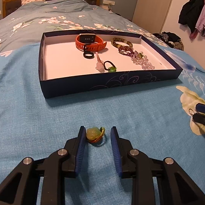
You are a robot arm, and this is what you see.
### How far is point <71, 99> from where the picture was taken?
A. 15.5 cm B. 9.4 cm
A

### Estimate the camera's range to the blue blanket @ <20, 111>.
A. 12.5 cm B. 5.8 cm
A

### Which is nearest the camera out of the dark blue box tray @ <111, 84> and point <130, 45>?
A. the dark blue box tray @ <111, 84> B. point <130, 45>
A

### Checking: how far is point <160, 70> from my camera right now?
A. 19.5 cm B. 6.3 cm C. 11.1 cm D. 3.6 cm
A

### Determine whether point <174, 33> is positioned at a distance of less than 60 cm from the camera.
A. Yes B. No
B

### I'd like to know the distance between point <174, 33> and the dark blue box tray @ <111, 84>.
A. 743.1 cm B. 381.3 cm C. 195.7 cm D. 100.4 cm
C

